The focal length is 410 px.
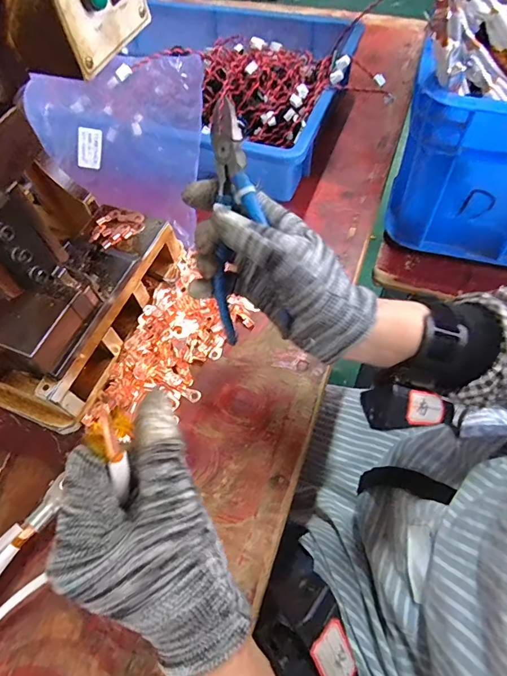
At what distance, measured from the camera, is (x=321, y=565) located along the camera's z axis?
1.394ft

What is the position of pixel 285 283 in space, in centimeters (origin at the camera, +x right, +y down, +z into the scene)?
(1.9, -3.2, 24.6)

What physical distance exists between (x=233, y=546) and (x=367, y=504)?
16.9cm

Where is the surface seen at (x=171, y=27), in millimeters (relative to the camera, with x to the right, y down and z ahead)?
(-123, -469, 627)

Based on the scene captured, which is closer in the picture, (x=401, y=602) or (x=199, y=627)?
(x=199, y=627)

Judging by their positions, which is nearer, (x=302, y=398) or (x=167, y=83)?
(x=302, y=398)

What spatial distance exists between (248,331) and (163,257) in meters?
0.127

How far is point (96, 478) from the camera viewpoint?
0.585ft

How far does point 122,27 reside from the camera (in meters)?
0.333

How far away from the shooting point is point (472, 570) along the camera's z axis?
277 mm

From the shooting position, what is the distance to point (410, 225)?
1.711 ft

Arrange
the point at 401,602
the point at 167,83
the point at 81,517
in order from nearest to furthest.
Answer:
the point at 81,517 < the point at 401,602 < the point at 167,83

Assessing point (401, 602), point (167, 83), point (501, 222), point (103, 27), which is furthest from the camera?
point (501, 222)

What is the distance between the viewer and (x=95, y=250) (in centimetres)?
39.7

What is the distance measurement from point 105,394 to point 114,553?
238mm

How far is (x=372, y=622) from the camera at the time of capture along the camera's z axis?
0.378m

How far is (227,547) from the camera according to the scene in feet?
1.061

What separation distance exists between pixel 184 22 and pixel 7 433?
0.613 meters

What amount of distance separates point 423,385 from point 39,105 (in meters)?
0.511

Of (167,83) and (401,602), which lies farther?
(167,83)

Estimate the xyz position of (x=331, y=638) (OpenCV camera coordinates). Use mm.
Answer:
(44, 168, 231)

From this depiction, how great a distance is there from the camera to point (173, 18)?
0.615 meters

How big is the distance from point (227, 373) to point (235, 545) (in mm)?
150
